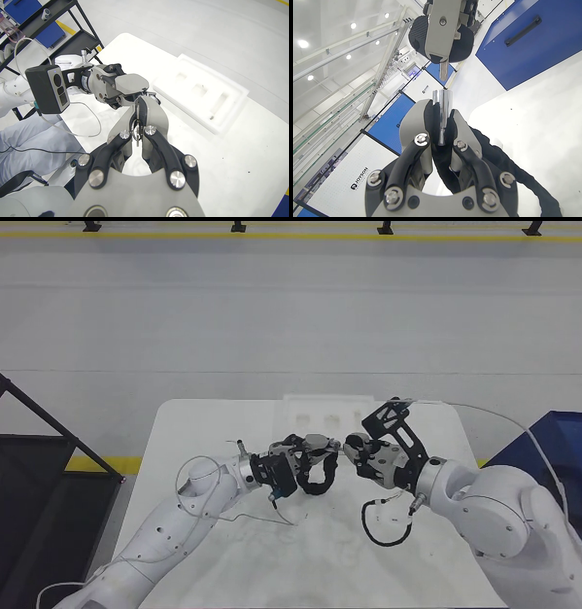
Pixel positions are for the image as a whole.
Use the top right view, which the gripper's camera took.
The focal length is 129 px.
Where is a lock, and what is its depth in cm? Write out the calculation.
Pixel: (441, 100)
Endpoints: (442, 89), (442, 145)
Size in pixels = 145 - 89 = 56 px
True size ≈ 4.9 cm
Distance = focal length * true size / size in pixels = 129 * 4.9 / 56 = 11.3 cm
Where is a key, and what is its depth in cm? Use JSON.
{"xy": [443, 72], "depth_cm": 12.3}
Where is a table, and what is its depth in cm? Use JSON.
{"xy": [545, 129], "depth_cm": 33.0}
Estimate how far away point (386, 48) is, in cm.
560.6
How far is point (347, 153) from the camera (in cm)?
265.4
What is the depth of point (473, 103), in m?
2.274
